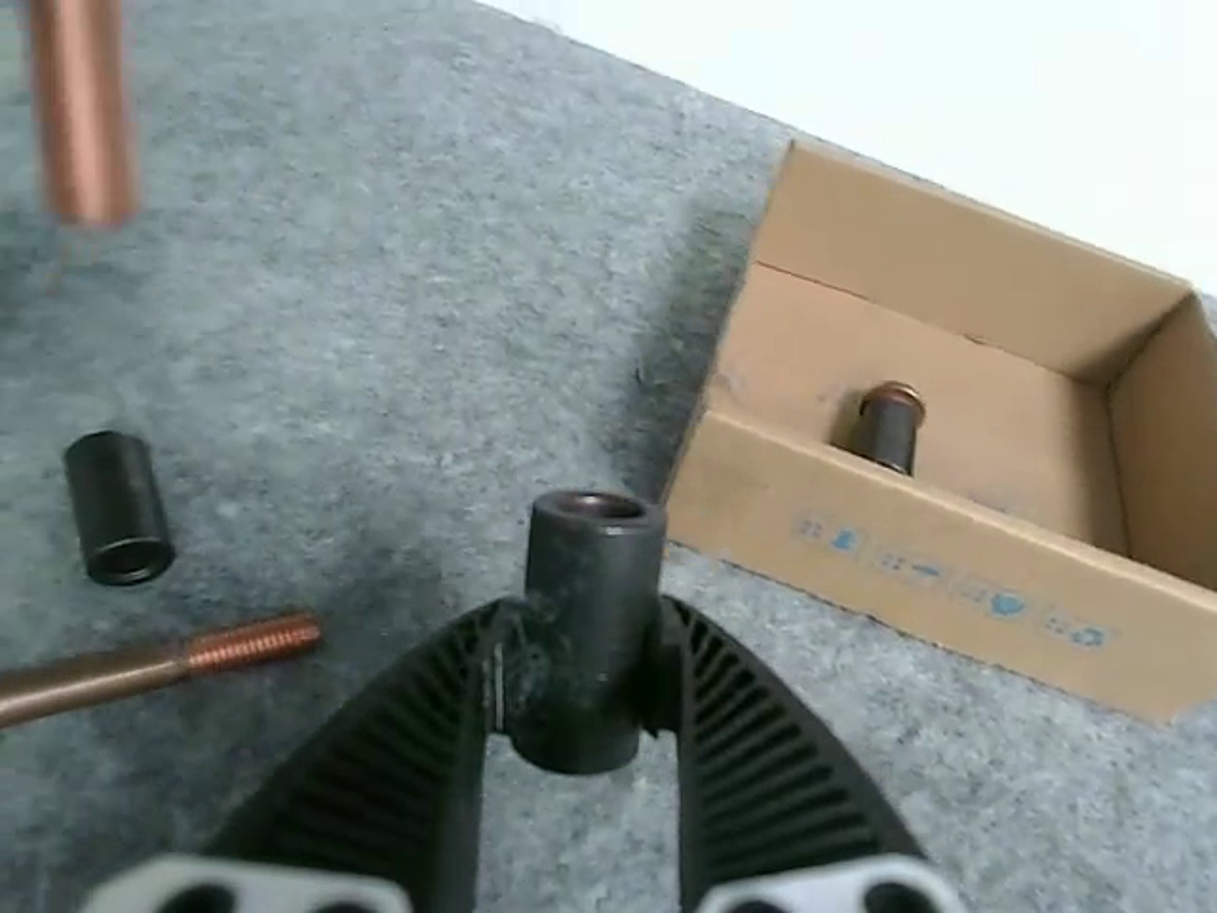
<question>camera to the black sleeve at (590,552) distance pls</question>
<answer>11.1 cm</answer>
<question>how big is the spare sleeve at (116,506) lengthwise</question>
<answer>3.8 cm</answer>
<question>What's the depth to the spare sleeve at (116,506)?</question>
<answer>19.2 cm</answer>
